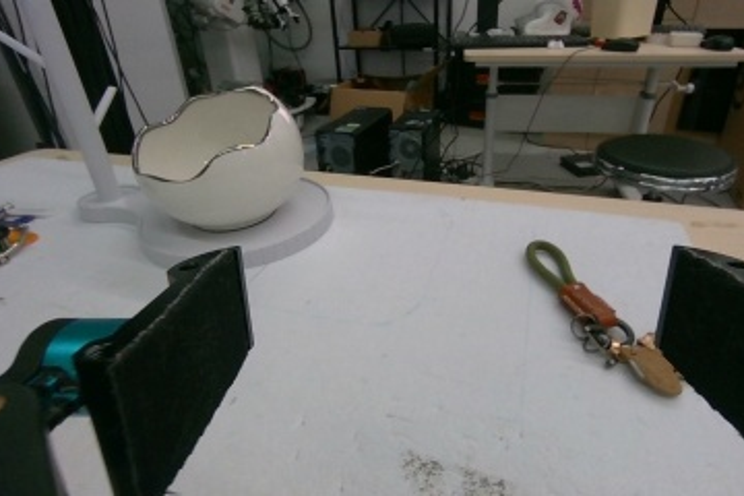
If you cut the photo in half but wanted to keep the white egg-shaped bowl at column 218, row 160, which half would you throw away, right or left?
right
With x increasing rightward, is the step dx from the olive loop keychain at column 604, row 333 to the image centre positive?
no
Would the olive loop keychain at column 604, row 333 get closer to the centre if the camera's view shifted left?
no
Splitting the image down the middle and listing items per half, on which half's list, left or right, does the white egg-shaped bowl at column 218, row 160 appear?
left
